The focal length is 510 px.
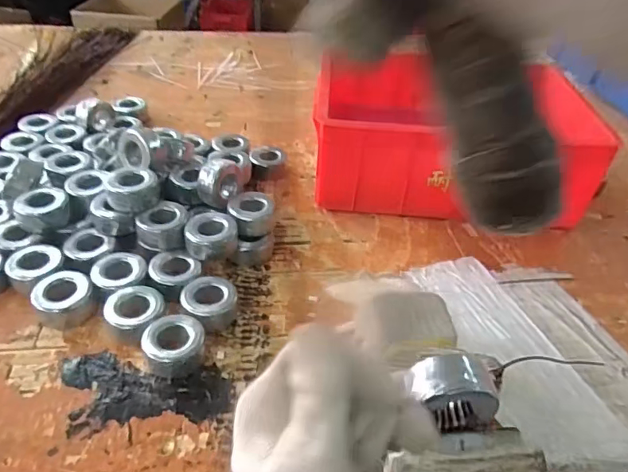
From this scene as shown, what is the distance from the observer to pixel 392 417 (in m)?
0.276

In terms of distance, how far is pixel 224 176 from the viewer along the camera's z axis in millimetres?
693

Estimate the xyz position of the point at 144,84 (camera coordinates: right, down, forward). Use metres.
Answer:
(-0.371, -0.330, 1.107)

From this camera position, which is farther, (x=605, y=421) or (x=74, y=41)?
(x=74, y=41)

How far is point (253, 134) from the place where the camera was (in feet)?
3.124

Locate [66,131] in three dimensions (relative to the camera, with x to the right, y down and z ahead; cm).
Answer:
(-41.8, -17.7, 84.9)

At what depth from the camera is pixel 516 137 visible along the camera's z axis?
0.124 meters

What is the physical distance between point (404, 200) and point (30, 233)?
1.665ft

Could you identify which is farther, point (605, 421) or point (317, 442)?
point (605, 421)

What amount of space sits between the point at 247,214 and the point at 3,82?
0.780 m

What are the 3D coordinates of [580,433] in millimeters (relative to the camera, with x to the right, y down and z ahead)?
(259, 192, 504)

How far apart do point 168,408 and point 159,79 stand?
85.2 cm

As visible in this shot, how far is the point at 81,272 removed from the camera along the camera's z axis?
0.593 metres

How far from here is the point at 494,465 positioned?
0.344m

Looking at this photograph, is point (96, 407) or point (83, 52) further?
point (83, 52)

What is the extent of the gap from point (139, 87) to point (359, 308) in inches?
32.98

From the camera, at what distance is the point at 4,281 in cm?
58.2

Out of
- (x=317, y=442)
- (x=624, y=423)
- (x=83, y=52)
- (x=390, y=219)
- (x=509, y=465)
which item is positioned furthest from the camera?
(x=83, y=52)

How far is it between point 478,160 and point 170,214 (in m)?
0.568

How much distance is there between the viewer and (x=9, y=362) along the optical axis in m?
0.518

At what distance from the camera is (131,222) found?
2.073 feet

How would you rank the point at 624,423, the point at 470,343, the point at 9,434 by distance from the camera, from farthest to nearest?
1. the point at 470,343
2. the point at 624,423
3. the point at 9,434

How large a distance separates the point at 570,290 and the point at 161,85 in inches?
35.19
